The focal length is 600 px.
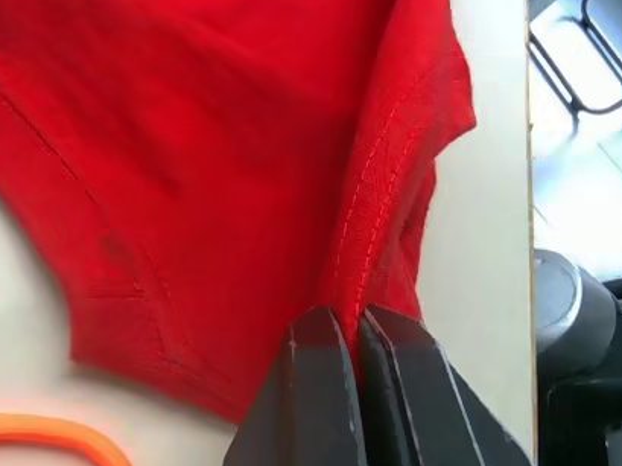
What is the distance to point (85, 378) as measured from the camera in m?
0.12

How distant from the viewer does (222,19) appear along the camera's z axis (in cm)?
17.8

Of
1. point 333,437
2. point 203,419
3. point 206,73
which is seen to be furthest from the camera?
point 206,73

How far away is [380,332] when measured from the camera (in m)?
0.08

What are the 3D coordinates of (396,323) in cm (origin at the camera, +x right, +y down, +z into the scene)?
(1.2, 1.2, 8.2)

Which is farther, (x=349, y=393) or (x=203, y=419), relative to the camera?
(x=203, y=419)

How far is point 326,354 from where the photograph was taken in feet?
0.24

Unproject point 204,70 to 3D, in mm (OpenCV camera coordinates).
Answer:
(-29, -44, 166)

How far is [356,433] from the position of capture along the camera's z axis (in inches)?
2.45

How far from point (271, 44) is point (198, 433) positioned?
0.12 meters

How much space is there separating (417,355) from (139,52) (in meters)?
0.12

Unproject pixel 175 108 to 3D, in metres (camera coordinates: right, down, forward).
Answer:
(-0.036, -0.032, 0.158)

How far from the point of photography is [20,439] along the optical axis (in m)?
0.10

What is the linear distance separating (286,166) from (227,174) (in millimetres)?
18

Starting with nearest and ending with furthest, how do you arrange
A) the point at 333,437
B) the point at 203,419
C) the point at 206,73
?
the point at 333,437 → the point at 203,419 → the point at 206,73

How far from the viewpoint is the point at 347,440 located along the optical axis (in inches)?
2.41

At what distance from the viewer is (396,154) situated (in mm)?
112

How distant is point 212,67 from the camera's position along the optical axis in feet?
0.55

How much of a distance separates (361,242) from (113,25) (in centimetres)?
10.5

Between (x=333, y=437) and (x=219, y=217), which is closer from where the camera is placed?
(x=333, y=437)

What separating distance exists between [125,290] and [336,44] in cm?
11.0

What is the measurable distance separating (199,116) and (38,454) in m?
0.09
